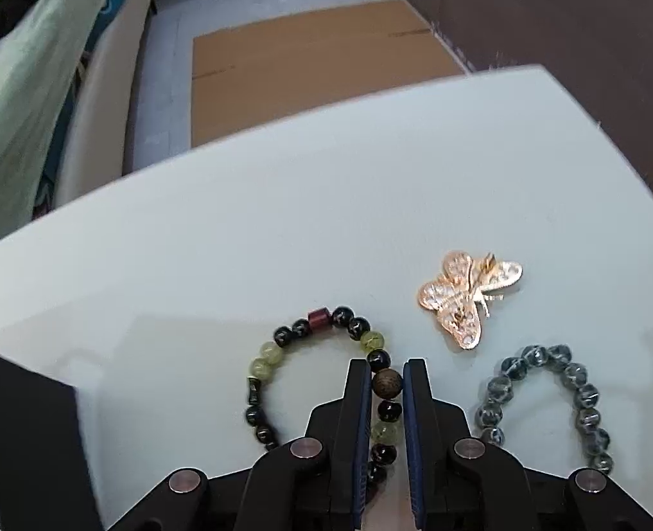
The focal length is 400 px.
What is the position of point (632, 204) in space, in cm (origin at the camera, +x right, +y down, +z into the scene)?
(15.0, -3.2, 15.2)

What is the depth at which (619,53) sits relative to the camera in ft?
1.323

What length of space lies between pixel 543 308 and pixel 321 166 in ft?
0.371

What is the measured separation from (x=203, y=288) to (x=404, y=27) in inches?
42.62

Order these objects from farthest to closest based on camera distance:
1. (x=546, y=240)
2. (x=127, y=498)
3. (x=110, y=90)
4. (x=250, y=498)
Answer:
(x=110, y=90) > (x=546, y=240) > (x=127, y=498) > (x=250, y=498)

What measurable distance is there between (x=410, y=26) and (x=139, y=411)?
1143 millimetres

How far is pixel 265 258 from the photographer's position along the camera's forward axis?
15.7cm

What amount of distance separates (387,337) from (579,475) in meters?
0.087

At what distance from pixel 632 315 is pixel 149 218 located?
0.219 meters

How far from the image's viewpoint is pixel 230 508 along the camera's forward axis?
67 mm

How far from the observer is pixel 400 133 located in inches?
7.12

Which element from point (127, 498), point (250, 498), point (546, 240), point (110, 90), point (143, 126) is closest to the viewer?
point (250, 498)

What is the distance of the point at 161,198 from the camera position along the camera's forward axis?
17.6 cm

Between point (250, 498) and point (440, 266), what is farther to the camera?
point (440, 266)

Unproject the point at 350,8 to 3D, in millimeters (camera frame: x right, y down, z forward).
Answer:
(46, -783, 1026)

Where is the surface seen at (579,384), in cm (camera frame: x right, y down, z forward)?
(9.1, 4.4, 11.8)

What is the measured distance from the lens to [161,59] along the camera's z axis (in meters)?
0.982

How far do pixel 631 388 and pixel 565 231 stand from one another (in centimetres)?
7.4

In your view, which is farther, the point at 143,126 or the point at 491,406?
the point at 143,126

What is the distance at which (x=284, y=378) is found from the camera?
13.5cm

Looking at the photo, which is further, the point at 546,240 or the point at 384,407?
the point at 546,240

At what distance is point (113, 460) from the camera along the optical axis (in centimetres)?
12.5

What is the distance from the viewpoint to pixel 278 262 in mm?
156
